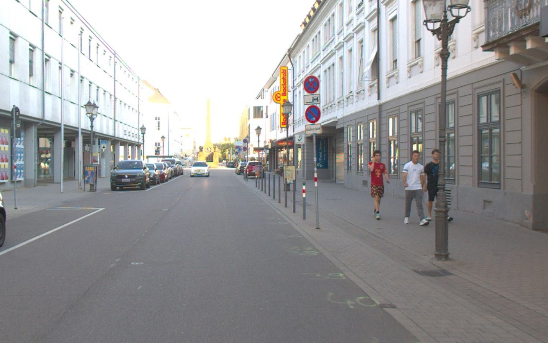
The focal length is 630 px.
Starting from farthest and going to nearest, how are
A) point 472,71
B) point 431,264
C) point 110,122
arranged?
point 110,122 → point 472,71 → point 431,264

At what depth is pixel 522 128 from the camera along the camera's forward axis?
1522 centimetres

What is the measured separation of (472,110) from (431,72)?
11.7 ft

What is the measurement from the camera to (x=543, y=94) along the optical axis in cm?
1469

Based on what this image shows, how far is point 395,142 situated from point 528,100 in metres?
11.1

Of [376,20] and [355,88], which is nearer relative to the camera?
[376,20]

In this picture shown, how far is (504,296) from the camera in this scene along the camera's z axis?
25.2 feet

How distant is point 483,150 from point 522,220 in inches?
114

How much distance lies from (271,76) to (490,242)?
2564 inches

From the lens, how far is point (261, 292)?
7.52m

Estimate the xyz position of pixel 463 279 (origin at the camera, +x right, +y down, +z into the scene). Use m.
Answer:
(2.61, 1.42, 8.86)

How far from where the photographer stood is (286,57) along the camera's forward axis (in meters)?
61.4

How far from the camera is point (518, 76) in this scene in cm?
1487

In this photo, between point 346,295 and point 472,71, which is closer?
point 346,295

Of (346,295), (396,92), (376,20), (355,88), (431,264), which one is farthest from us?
(355,88)

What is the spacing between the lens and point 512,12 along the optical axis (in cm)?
1387

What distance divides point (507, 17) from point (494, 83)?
295cm

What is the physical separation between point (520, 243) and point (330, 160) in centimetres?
3928

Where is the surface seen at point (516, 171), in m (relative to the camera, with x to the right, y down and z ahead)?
(5.86, -0.01, 15.60)

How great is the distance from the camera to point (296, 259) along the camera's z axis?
9.95 m

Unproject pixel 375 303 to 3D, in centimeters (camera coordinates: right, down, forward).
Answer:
(110, 138, 701)

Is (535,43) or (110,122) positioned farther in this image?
(110,122)

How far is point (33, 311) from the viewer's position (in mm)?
6466
